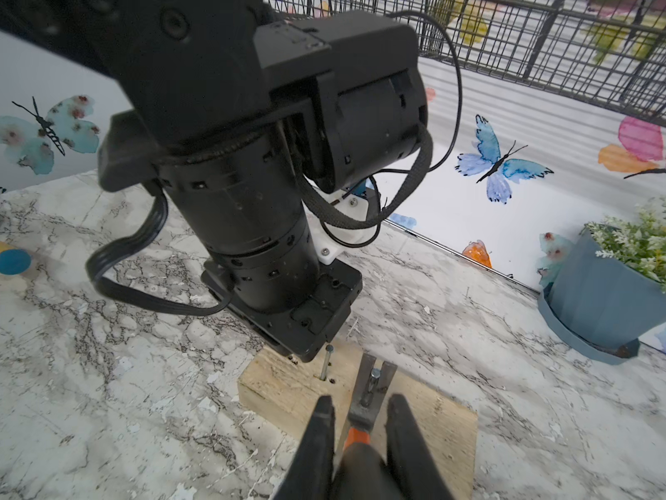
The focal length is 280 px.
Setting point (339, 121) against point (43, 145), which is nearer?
point (339, 121)

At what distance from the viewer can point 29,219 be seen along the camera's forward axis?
402mm

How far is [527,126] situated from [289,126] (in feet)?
1.431

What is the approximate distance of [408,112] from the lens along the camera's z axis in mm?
131

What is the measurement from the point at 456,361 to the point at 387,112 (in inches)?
11.79

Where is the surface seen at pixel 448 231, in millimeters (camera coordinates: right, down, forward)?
(222, -33, 519)

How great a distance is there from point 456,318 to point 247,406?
0.913ft

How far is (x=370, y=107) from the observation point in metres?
0.119

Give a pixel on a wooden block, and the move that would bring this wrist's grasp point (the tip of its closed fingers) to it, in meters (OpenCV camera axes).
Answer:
(282, 390), offset (-0.049, 0.058, 0.141)

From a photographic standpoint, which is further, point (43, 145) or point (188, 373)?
point (43, 145)

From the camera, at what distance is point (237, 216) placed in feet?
0.373

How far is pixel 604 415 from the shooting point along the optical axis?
11.76 inches

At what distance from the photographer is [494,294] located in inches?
16.67

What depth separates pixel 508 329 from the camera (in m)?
0.375

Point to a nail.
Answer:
(374, 373)

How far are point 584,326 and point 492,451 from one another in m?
0.231

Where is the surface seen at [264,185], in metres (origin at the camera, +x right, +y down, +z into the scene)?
(-0.026, -0.023, 0.109)

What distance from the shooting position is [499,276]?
1.532ft

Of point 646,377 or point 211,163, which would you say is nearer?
point 211,163
